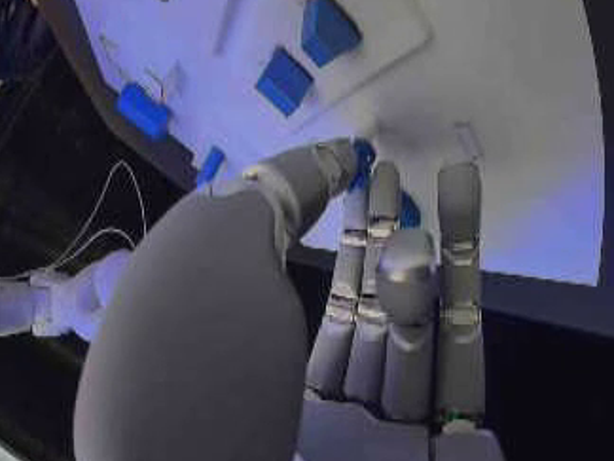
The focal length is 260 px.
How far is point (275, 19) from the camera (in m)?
0.096
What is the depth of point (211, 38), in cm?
12.1
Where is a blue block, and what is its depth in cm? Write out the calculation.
Position in the image: (283, 82)
Edge pixels: (267, 66), (301, 99)
Size in pixels = √((301 − 267)² + (99 − 66)²) = 47 px
True size ≈ 2.0 cm
Depth = focal length × true size / size in pixels = 260 × 2.0 / 47 = 11.1 cm
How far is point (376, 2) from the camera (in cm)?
7.0
